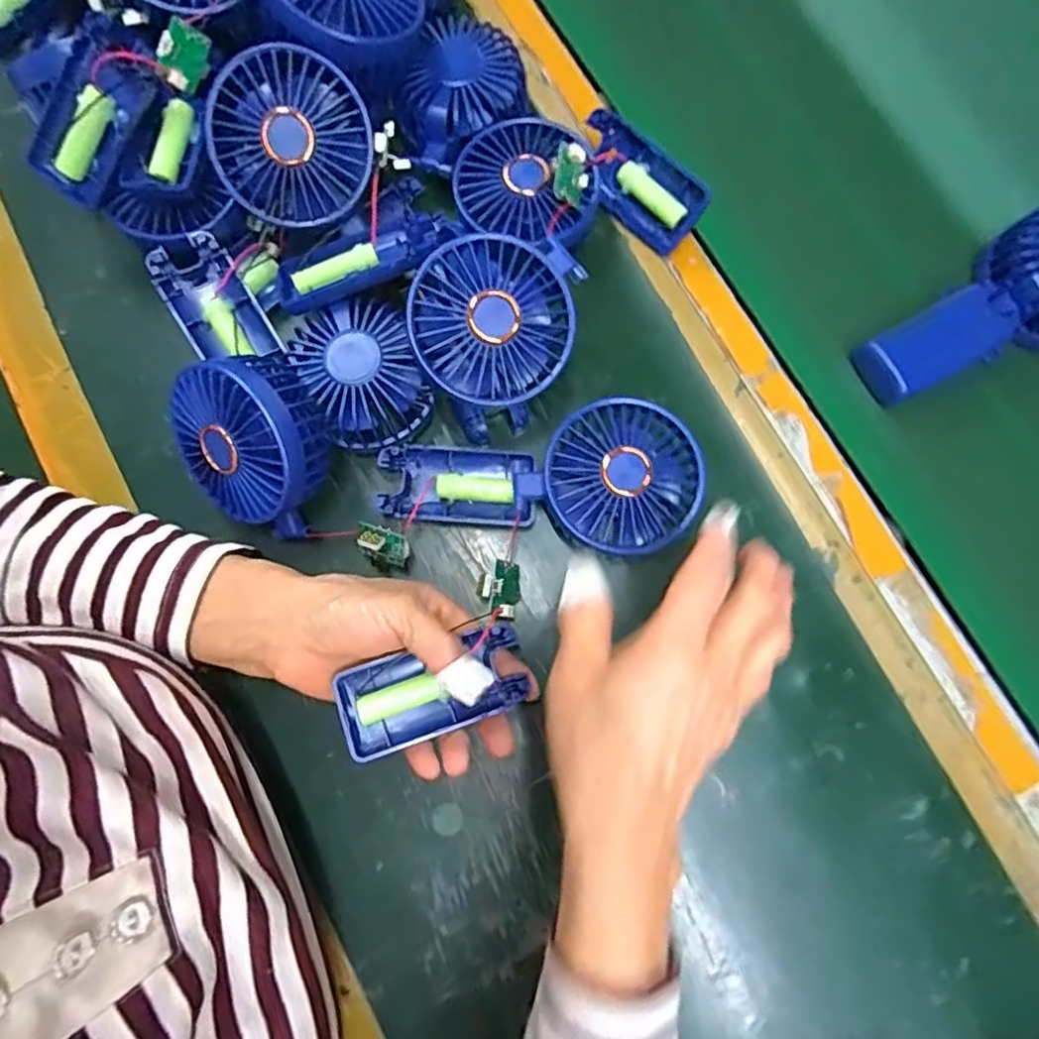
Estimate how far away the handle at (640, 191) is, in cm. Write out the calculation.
Endpoints: (586, 119), (702, 215)
Actual size ≈ 9.4 cm
Size in pixels = √((702 − 586)² + (215 − 119)²) = 151 px
Focal length ≈ 610 px
Distance = focal length × actual size ÷ size in pixels = 610 × 9.4 ÷ 151 = 38.0 cm
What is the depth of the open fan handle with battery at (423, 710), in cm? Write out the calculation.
Endpoints: (339, 716), (519, 650)
Actual size ≈ 9.7 cm
Size in pixels = √((519 − 339)² + (716 − 650)²) = 192 px
Distance = focal length × actual size ÷ size in pixels = 610 × 9.7 ÷ 192 = 30.8 cm
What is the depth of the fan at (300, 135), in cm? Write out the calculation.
Endpoints: (286, 42), (286, 229)
Actual size ≈ 10.1 cm
Size in pixels = 229 − 42 = 187 px
Distance = focal length × actual size ÷ size in pixels = 610 × 10.1 ÷ 187 = 32.9 cm
